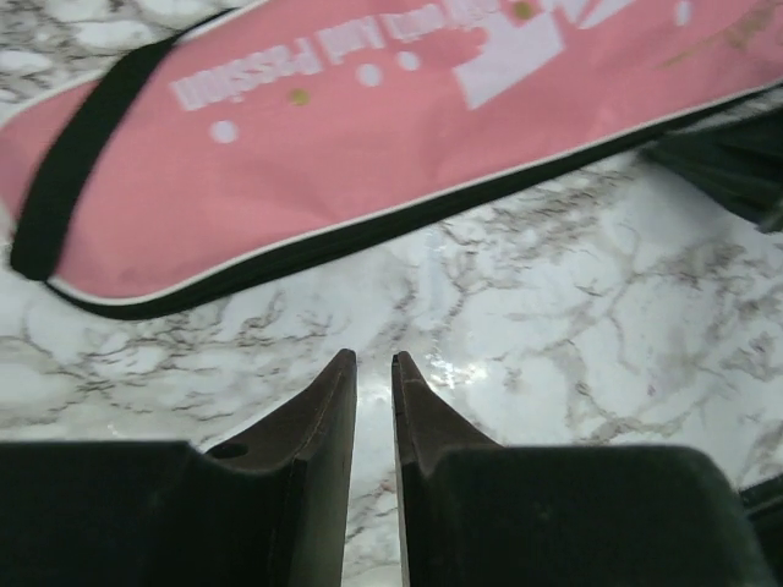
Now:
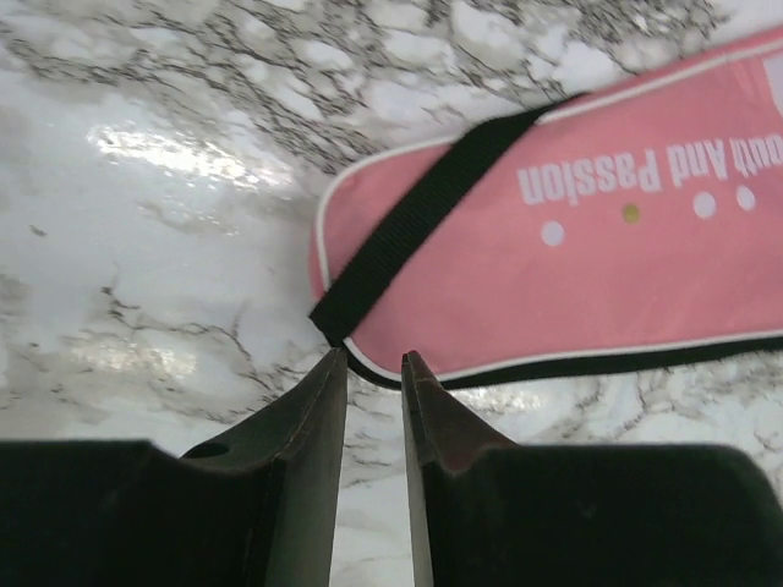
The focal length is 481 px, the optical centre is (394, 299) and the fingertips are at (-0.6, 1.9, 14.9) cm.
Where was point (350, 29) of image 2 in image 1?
[36, 32]
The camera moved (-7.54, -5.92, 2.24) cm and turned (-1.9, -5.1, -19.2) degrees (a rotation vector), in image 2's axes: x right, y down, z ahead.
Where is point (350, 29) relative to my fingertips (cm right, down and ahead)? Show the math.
Match in image 1: (36, 32)
Lens distortion: small
Without the rotation = (36, 32) rotated by (1.9, 5.1, 19.2) degrees = (195, -69)
Disparity in x = 195 − 350 = -155 px
Pixels from centre = 195 − 394 = -199 px
Depth = (focal length × move right − pixels from centre × move ahead) ÷ disparity = (481 × (-7.54) − (-199) × 2.24) ÷ (-155) = (-3626.74 − (-445.76)) ÷ (-155) = -3180.98 ÷ (-155) = 20.5 cm
Right of the camera = (x − centre x) × depth ÷ focal length = (350 − 394) × 20.5 ÷ 481 = -1.9 cm
Down from the camera = (y − centre y) × depth ÷ focal length = (29 − 299) × 20.5 ÷ 481 = -11.5 cm
From the fingertips = (right, down, depth) − fingertips = (-1.9, -11.5, 20.5) − (-0.6, 1.9, 14.9) = (-1.3, -13.4, 5.6) cm
Between the fingers? no
